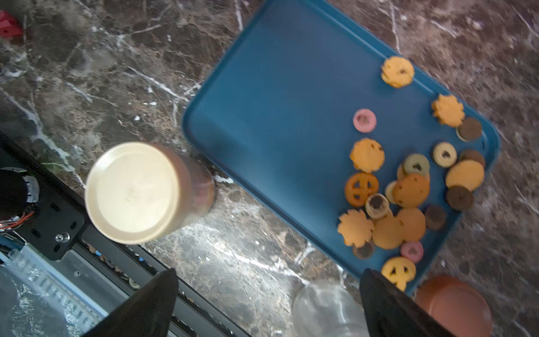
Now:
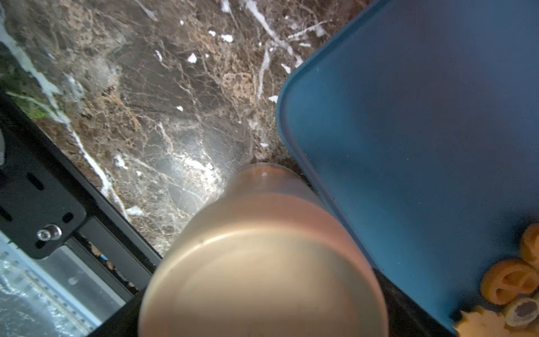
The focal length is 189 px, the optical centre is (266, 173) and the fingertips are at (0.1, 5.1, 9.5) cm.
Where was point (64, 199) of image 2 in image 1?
[72, 214]
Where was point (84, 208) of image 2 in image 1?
[83, 216]
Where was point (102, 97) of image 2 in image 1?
[91, 151]
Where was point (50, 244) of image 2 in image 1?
[63, 247]
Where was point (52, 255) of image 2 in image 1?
[63, 258]
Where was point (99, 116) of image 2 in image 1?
[91, 161]
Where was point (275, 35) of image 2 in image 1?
[177, 95]
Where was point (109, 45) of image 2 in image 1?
[94, 124]
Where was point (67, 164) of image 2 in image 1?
[73, 194]
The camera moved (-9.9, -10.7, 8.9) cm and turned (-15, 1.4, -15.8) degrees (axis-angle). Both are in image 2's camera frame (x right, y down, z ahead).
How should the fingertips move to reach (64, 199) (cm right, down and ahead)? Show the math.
Same point in image 1: (72, 214)
Lens distortion: small
Corrected for the turn = (72, 214) rotated by (15, -1.4, 15.8) degrees = (62, 108)
Shift in y = 108 - 199 = -91 px
Pixels from centre = 108 - 173 = -65 px
Depth = (focal length * move down - pixels from centre * move ahead) / shift = (189 * (-10.7) - (-65) * 8.9) / (-91) = (-2022.3 - (-578.5)) / (-91) = -1443.8 / (-91) = 15.9 cm
Right of the camera ≈ -17.1 cm
Down from the camera ≈ 2.0 cm
Offset = (right, down, depth) - fingertips = (-17.1, 2.0, 15.9) - (0.1, 5.1, 9.5) = (-17.2, -3.1, 6.4) cm
Between the fingers? no
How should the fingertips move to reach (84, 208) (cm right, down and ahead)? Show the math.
Same point in image 1: (83, 216)
Lens distortion: small
Corrected for the turn = (83, 216) rotated by (15, -1.4, 15.8) degrees = (74, 113)
Shift in y = 113 - 208 = -95 px
Pixels from centre = 113 - 173 = -60 px
Depth = (focal length * move down - pixels from centre * move ahead) / shift = (189 * (-10.7) - (-60) * 8.9) / (-95) = (-2022.3 - (-534)) / (-95) = -1488.3 / (-95) = 15.7 cm
Right of the camera ≈ -15.2 cm
Down from the camera ≈ 2.7 cm
Offset = (right, down, depth) - fingertips = (-15.2, 2.7, 15.7) - (0.1, 5.1, 9.5) = (-15.3, -2.4, 6.2) cm
Between the fingers? no
